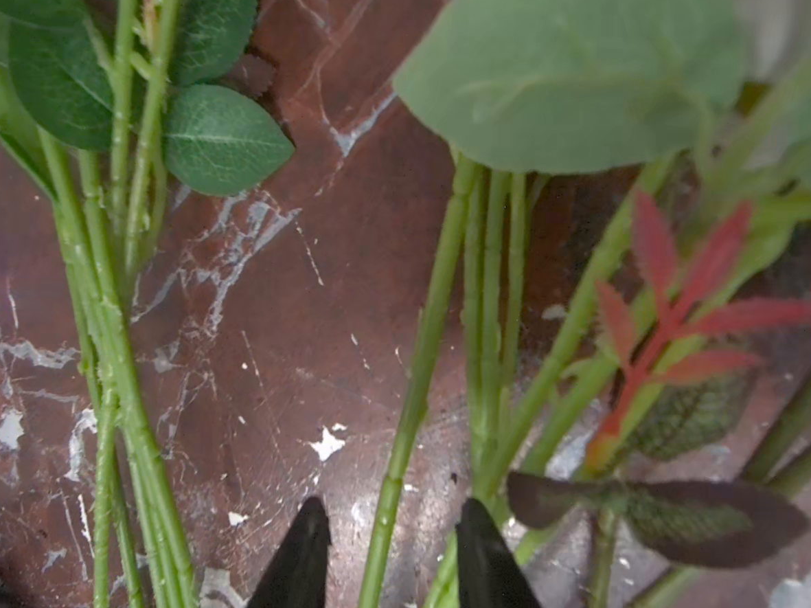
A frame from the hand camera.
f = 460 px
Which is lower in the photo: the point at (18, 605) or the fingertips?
the point at (18, 605)
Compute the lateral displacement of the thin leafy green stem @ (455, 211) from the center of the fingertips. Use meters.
right 0.020 m
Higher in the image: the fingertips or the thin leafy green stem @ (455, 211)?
the thin leafy green stem @ (455, 211)
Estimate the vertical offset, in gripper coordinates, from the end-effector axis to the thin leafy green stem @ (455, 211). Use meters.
up 0.042 m
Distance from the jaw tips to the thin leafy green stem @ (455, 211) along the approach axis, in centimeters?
5.1 cm
